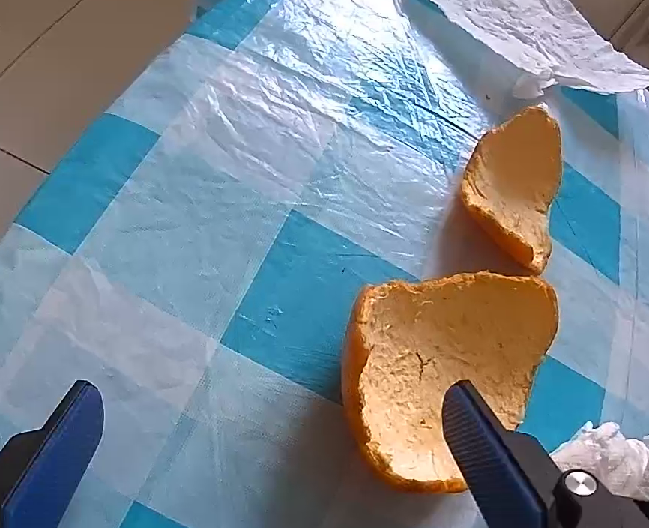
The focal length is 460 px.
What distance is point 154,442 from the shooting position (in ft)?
0.41

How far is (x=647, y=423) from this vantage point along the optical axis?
0.602 ft

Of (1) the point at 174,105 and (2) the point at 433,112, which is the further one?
(2) the point at 433,112

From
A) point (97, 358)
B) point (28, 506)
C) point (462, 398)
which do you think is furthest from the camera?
point (97, 358)

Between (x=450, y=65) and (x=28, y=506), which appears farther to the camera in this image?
(x=450, y=65)

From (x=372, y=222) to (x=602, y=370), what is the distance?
13.1 centimetres

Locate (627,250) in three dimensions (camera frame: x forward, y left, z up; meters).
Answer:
(0.219, -0.172, 0.007)

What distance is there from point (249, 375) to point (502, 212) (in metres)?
0.13

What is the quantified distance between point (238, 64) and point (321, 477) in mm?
165

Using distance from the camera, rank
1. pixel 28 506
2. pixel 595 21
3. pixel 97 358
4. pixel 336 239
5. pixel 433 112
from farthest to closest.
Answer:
pixel 595 21
pixel 433 112
pixel 336 239
pixel 97 358
pixel 28 506

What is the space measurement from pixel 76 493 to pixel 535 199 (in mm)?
215

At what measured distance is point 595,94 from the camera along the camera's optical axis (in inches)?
10.51

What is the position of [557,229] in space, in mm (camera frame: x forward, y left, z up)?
(206, -115, 17)

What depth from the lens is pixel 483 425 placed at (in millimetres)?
95

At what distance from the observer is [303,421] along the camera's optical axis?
14.0 centimetres

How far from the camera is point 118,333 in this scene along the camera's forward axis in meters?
0.13

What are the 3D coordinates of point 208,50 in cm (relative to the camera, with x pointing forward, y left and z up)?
(18.2, 4.9, 9.3)

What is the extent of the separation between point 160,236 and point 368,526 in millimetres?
119

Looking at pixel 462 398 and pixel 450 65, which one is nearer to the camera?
pixel 462 398

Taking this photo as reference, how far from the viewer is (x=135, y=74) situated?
0.67 meters

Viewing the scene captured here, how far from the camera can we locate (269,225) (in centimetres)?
16.1

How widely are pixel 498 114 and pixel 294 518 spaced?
209mm

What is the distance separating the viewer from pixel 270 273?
15.5 cm
